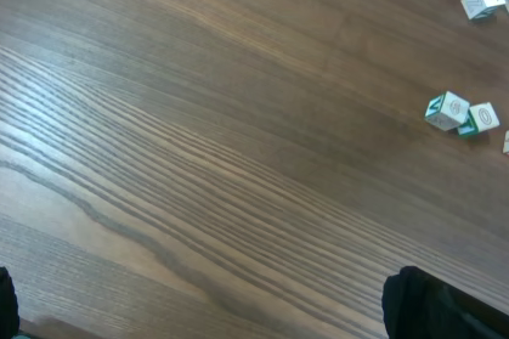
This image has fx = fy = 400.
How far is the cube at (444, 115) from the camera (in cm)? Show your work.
Physical size ≈ 4.0 cm
Endpoints: (439, 128), (455, 95)
Apparent size = sqrt((455 - 439)^2 + (128 - 95)^2) = 37 px
Depth = focal length * physical size / apparent size = 400 * 4.0 / 37 = 43.2 cm
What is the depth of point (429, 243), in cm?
42.7
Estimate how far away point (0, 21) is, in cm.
41.8
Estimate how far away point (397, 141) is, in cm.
45.2
